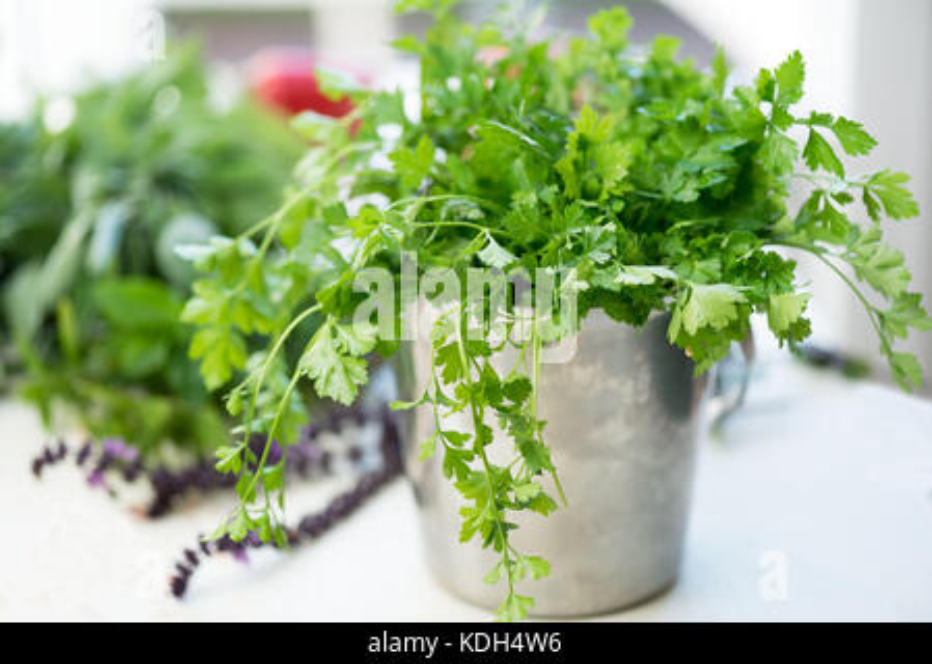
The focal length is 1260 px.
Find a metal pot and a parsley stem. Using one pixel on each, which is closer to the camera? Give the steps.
Metal pot: pixel (596, 467), depth ≈ 41.2 cm
Parsley stem: pixel (482, 451), depth ≈ 36.2 cm
Compare the depths: 36.2 < 41.2
Closer to the camera: parsley stem
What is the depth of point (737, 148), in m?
0.40
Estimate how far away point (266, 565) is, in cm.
49.2
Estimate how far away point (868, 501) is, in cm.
50.5
